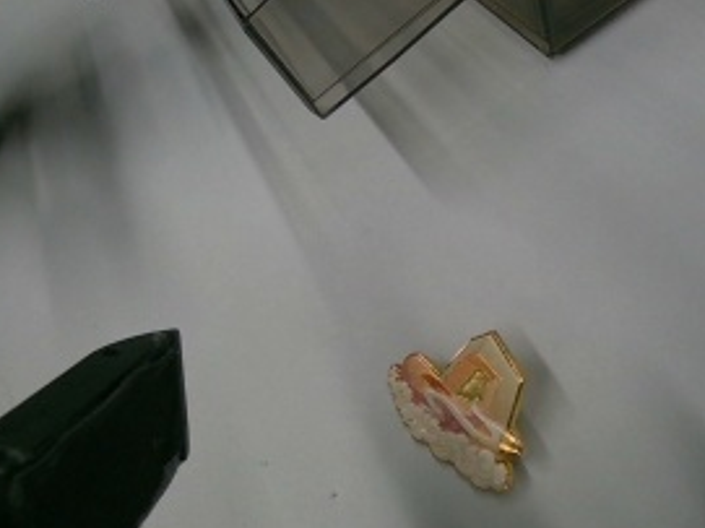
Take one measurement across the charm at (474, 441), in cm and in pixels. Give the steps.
Real span ~ 2.7 cm
Edges: (451, 362), (488, 486)
Span in the image = sqrt((488 - 451)**2 + (486 - 362)**2) = 129 px
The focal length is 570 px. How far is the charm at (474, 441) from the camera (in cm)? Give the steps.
Distance from the camera = focal length * real span / span in the image = 570 * 2.7 / 129 = 11.9 cm
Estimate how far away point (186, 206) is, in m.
0.20
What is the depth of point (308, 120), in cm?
19.6
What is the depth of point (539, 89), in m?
0.16
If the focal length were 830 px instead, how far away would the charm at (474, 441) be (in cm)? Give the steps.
Distance from the camera = focal length * real span / span in the image = 830 * 2.7 / 129 = 17.4 cm
